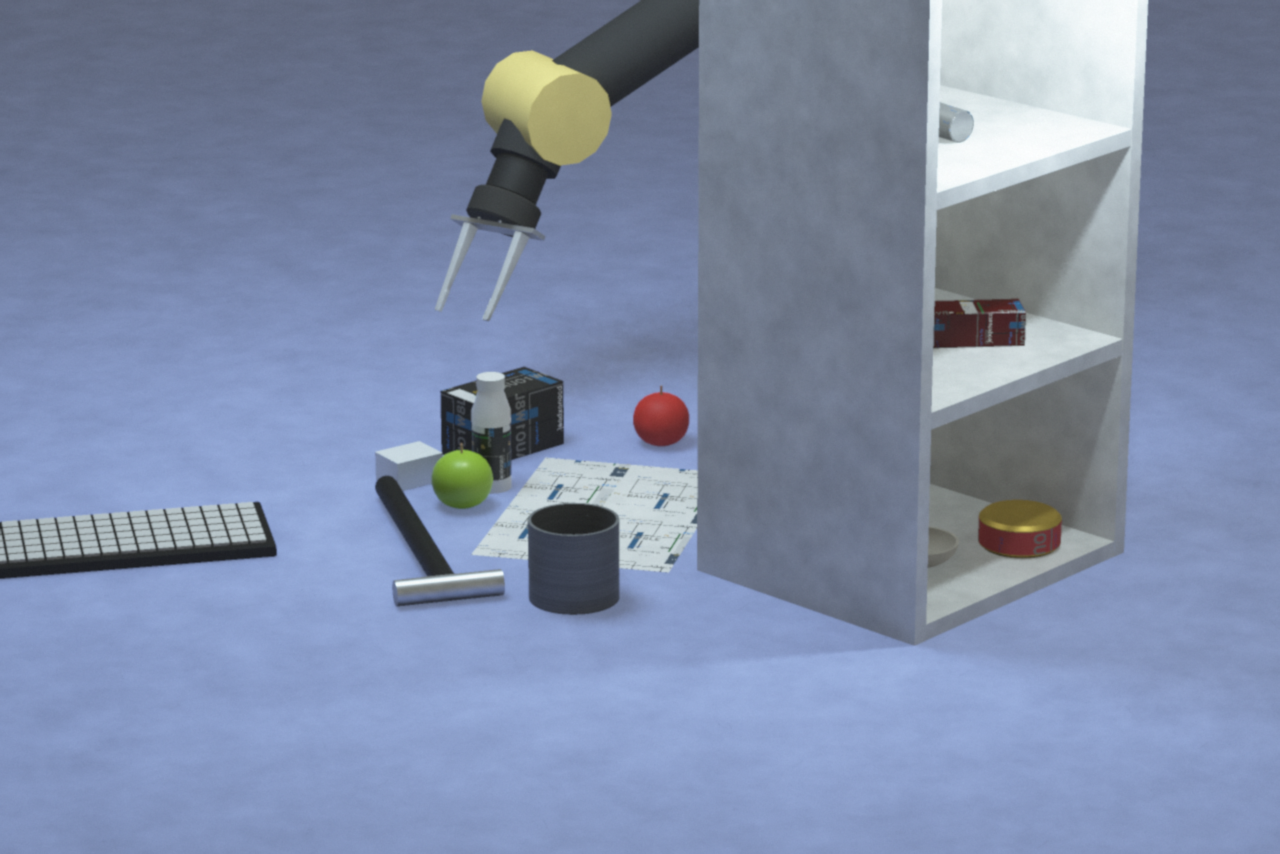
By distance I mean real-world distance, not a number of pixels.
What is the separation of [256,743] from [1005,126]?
97.4cm

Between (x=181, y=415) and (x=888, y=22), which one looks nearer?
(x=888, y=22)

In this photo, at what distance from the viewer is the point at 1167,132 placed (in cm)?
564.1

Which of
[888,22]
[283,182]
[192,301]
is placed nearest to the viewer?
[888,22]

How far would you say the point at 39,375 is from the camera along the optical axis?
4.66m

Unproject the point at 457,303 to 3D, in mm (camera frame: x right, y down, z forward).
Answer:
(-225, -152, 4914)

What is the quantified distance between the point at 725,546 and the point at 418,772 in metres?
0.55

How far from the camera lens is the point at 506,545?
415.3 centimetres

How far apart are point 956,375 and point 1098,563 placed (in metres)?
0.30

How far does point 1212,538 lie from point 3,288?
1631 mm

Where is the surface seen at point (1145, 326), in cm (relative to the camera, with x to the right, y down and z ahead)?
(61.1, -12.1, 482.7)

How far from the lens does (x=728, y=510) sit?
4034 millimetres

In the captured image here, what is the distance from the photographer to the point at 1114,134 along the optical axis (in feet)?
12.95

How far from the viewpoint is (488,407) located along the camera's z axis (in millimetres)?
4265

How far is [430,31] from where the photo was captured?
6.19m

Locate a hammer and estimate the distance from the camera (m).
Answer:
(431, 559), 4.052 m

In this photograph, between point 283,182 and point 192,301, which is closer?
point 192,301

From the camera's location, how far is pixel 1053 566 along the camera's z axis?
4051mm

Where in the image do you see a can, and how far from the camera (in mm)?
(1019, 529), 4058 mm
